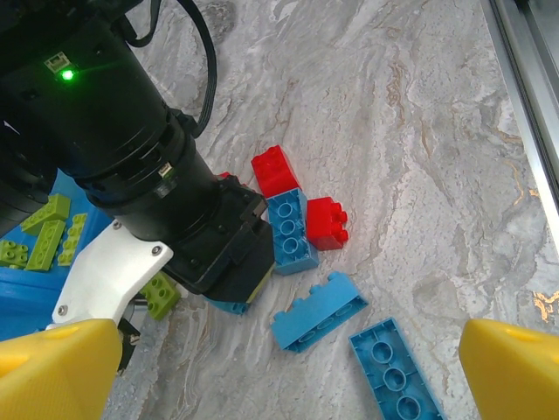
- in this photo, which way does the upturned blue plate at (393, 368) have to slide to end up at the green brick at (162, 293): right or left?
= left
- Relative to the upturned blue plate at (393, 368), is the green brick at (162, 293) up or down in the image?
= up
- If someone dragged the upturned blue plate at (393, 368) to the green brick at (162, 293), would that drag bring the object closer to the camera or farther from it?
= farther
